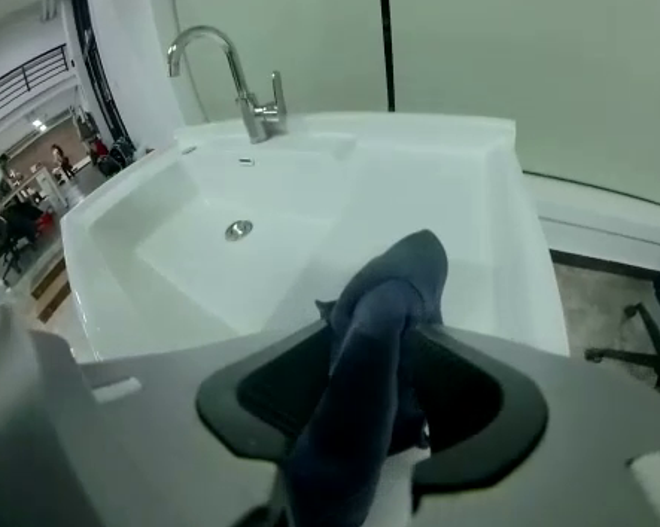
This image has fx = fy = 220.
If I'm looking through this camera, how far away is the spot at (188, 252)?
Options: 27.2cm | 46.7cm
46.7cm

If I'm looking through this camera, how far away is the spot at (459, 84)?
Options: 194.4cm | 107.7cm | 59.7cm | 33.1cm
59.7cm

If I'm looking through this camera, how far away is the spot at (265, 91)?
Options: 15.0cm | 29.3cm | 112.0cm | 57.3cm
112.0cm

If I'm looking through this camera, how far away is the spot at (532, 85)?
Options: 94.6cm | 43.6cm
43.6cm

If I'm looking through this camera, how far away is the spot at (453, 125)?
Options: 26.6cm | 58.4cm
26.6cm

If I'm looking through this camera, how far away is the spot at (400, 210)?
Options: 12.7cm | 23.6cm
23.6cm

